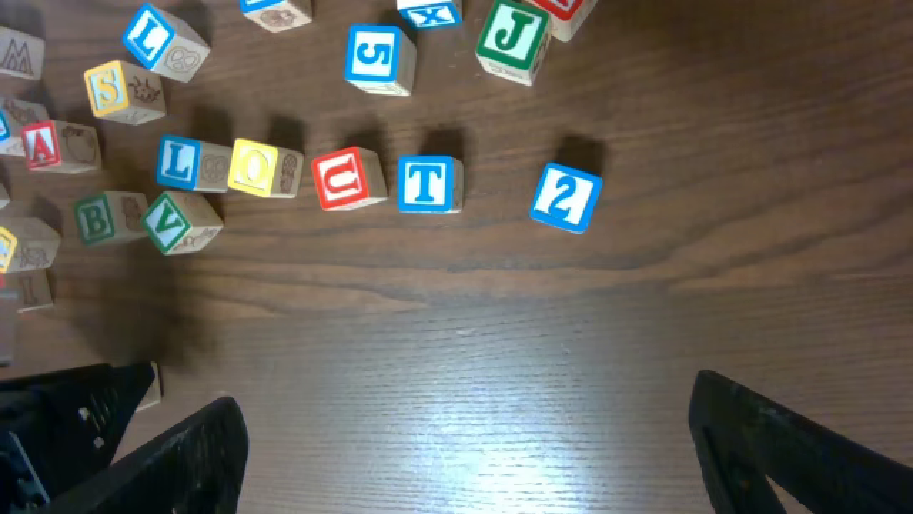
Prompt: Which of these is nearer to the robot's fingertips: the green-framed cube at (511, 49) or the wooden block at (121, 84)?
Response: the green-framed cube

